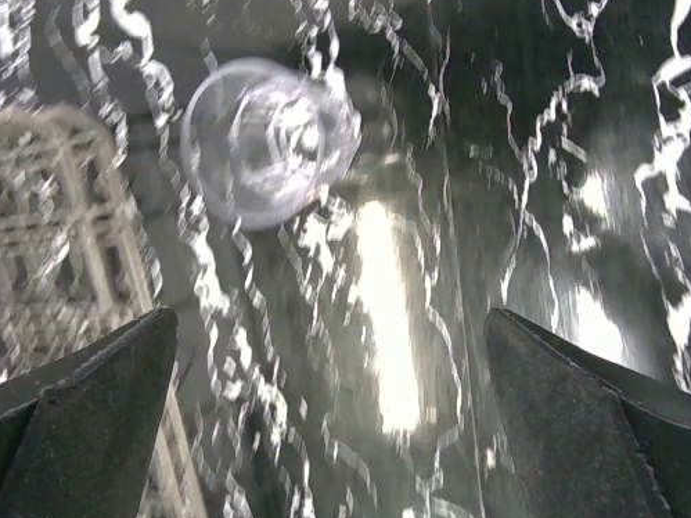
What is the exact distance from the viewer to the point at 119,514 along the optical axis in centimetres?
11.0

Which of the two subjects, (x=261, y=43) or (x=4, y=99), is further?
(x=4, y=99)

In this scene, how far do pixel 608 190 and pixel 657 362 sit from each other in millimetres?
109

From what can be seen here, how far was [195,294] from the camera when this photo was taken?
17.08 inches

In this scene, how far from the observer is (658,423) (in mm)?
74

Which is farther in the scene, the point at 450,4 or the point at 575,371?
the point at 450,4

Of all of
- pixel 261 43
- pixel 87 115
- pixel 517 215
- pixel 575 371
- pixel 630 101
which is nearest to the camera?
pixel 575 371

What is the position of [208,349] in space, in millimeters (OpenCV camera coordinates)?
(-113, 75, 445)

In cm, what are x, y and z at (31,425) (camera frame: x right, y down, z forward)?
(-4.6, 2.4, 7.8)

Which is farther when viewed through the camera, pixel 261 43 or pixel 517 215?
pixel 261 43

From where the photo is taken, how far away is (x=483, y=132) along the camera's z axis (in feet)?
1.079

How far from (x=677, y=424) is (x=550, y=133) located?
27.3cm

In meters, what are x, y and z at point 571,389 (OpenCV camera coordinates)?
(0.040, 0.023, 0.097)

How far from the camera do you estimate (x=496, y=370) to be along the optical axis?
142 millimetres

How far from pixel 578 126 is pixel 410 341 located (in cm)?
17.4

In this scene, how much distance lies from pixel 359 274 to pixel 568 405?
28.6 centimetres

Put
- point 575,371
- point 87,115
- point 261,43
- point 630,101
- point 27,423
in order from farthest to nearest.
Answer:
1. point 87,115
2. point 261,43
3. point 630,101
4. point 575,371
5. point 27,423

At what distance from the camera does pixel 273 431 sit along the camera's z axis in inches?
17.45

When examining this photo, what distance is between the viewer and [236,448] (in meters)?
0.462

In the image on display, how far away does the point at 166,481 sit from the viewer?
49.8cm

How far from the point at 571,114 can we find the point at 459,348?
0.538ft

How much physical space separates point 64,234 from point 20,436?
43.9cm

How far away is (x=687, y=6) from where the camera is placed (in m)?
0.279
